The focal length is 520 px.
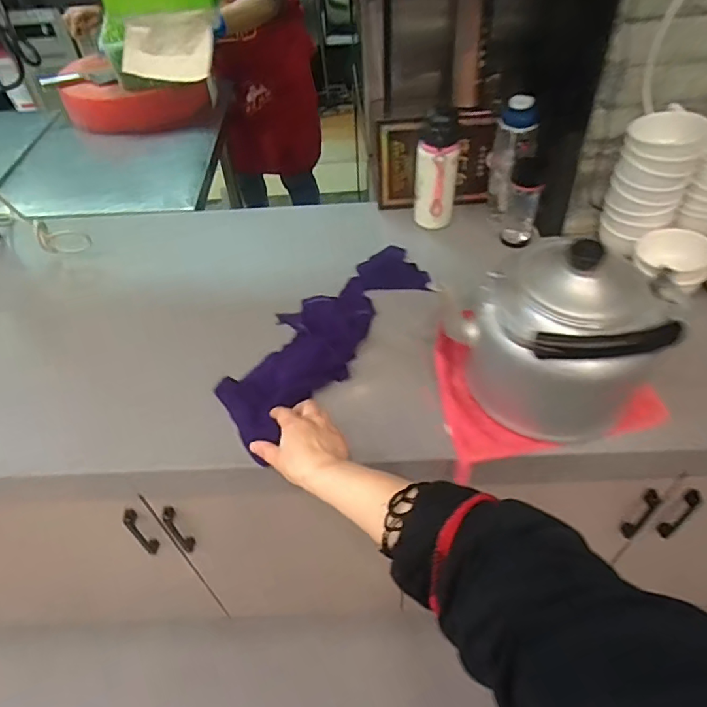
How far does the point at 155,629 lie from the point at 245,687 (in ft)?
0.798

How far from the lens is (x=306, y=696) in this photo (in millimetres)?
1136

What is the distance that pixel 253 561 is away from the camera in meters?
1.195

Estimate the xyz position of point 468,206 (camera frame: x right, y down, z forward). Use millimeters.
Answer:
(223, -285, 1009)

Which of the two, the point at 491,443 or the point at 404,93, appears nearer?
the point at 491,443

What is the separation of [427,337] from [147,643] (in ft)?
3.232

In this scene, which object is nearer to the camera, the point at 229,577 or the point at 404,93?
the point at 404,93

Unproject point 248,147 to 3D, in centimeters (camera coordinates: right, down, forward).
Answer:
(-35.9, -70.5, 178.6)

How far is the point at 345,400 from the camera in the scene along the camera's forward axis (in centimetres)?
74.9

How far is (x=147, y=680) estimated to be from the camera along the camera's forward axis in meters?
1.184

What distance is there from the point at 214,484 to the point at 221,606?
27.2cm

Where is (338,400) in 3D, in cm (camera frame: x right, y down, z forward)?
(-2.1, 6.8, 74.7)

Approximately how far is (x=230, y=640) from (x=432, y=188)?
3.485 ft

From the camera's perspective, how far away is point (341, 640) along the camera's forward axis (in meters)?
1.153

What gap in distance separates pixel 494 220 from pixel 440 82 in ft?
0.855

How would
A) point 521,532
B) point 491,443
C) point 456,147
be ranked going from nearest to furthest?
1. point 521,532
2. point 491,443
3. point 456,147

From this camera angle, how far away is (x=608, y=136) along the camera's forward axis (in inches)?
31.45

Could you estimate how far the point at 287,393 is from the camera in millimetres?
739

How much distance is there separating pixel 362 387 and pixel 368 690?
2.500 ft

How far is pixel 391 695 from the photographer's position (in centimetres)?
110.2

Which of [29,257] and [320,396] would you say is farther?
[29,257]

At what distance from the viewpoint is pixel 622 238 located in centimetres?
86.8

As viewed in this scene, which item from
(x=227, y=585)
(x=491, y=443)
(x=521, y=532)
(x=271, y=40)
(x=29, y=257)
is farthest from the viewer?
(x=271, y=40)
